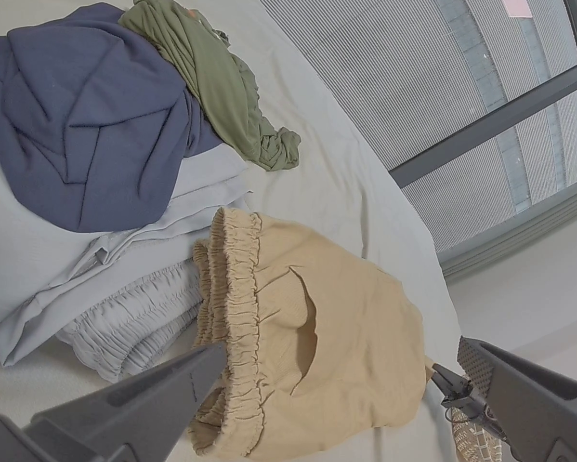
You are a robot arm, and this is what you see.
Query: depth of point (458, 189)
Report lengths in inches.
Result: Approximately 57.9 inches.
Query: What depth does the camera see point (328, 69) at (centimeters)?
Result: Approximately 122.6 centimeters.
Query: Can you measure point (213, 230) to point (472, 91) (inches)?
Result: Approximately 66.2 inches.
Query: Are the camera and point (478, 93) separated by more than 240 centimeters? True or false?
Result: False.
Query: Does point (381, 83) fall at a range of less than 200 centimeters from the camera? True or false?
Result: True.
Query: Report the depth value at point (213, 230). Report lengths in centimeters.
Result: Approximately 16.8 centimeters.
